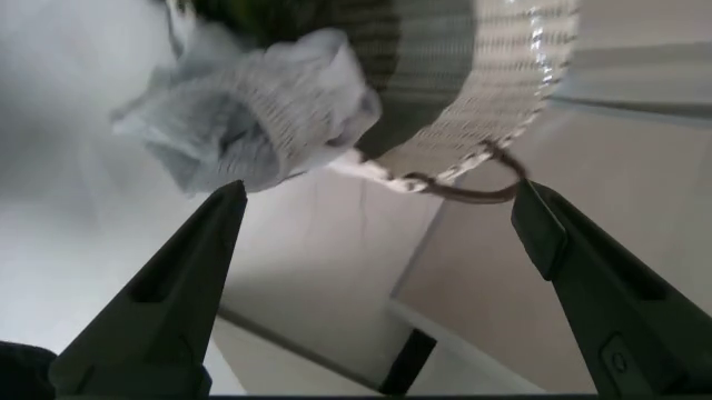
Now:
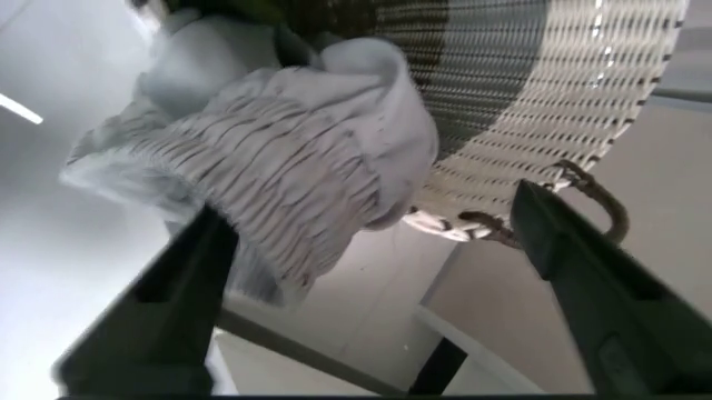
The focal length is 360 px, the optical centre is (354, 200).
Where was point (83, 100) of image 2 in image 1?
[79, 103]
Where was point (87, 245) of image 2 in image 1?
[78, 236]
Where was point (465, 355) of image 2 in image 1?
[434, 343]
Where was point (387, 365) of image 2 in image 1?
[362, 357]
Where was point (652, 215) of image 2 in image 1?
[586, 204]
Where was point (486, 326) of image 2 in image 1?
[450, 312]
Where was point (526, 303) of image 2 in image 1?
[485, 289]
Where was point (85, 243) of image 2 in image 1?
[76, 235]
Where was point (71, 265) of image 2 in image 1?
[63, 255]
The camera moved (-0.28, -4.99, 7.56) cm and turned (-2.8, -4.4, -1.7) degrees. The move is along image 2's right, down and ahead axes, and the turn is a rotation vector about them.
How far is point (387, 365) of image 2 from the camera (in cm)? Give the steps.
Same point in image 1: (362, 357)
Lens distortion: small
With the camera's turn undone = (362, 357) rotated by (2.8, 4.4, 1.7) degrees = (385, 338)
Disparity in y = 338 - 365 = -27 px
Pixels from centre = 338 - 200 = 138 px
Depth = (focal length * move down - pixels from centre * move ahead) / disparity = (360 * (-4.99) - 138 * 7.56) / (-27) = (-1796.4 - 1043.28) / (-27) = -2839.68 / (-27) = 105.2 cm
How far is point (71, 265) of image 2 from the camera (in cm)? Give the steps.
Same point in image 1: (63, 255)
Lens distortion: small
With the camera's turn undone = (63, 255) rotated by (2.8, 4.4, 1.7) degrees = (106, 227)
Disparity in y = 227 - 265 = -38 px
Pixels from centre = 227 - 200 = 27 px
Depth = (focal length * move down - pixels from centre * move ahead) / disparity = (360 * (-4.99) - 27 * 7.56) / (-38) = (-1796.4 - 204.12) / (-38) = -2000.52 / (-38) = 52.6 cm
